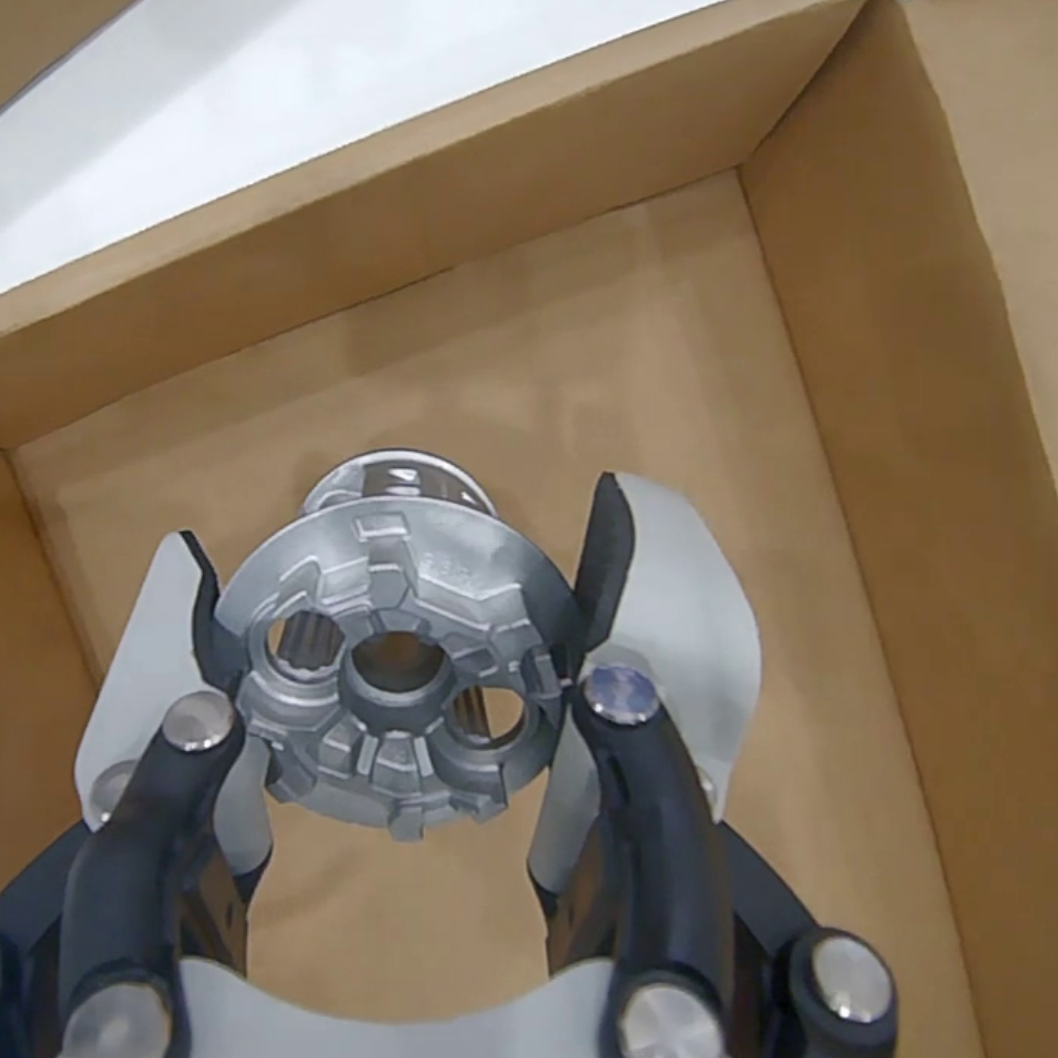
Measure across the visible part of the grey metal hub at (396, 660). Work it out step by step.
True span ≈ 5.4 cm
Edges: (275, 534), (520, 788)
Span in pixels = √((520 − 275)² + (788 − 534)²) = 353 px
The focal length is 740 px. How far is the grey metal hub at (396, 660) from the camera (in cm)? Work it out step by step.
Depth = focal length × true span / span in pixels = 740 × 5.4 / 353 = 11.3 cm
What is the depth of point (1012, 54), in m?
0.11
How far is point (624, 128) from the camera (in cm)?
13.0
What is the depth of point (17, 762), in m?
0.17
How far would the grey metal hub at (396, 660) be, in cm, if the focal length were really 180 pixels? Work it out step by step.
Depth = focal length × true span / span in pixels = 180 × 5.4 / 353 = 2.8 cm
